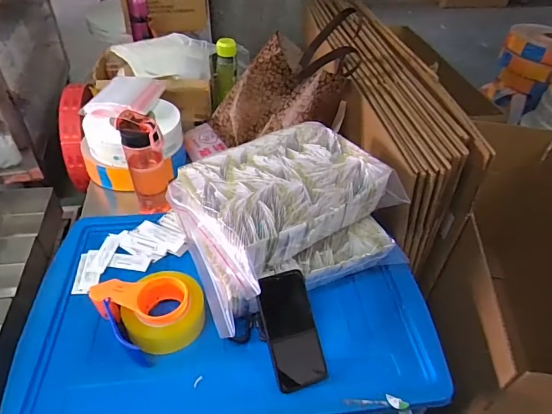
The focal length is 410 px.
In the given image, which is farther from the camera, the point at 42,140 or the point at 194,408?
the point at 42,140

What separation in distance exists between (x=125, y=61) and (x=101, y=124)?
0.282 metres

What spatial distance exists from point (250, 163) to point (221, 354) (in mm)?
312

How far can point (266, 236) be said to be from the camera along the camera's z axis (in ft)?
1.807

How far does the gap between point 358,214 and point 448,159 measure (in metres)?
0.205

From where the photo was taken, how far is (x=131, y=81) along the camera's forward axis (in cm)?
104.1

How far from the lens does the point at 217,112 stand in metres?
1.013

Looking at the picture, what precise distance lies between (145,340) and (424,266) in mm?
681

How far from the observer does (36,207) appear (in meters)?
1.012

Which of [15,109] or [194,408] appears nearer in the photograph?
[194,408]

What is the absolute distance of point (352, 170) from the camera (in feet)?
2.221

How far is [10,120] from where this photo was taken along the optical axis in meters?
1.244

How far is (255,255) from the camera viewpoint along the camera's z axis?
0.555 m

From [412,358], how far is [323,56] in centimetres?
77.1

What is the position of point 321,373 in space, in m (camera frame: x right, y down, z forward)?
(0.068, 0.248, 0.605)

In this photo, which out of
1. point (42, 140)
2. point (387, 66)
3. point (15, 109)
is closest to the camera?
point (387, 66)

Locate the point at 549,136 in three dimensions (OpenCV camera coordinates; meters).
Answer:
(0.873, -0.225, 1.283)

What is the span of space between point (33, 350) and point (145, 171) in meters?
0.374

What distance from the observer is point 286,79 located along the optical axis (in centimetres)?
99.9

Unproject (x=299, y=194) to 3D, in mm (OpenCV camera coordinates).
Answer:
(37, -18, 618)

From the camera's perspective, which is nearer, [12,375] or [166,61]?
[12,375]

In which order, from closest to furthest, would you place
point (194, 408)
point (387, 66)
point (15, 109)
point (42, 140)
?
1. point (194, 408)
2. point (387, 66)
3. point (15, 109)
4. point (42, 140)

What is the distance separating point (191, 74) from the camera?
3.713ft
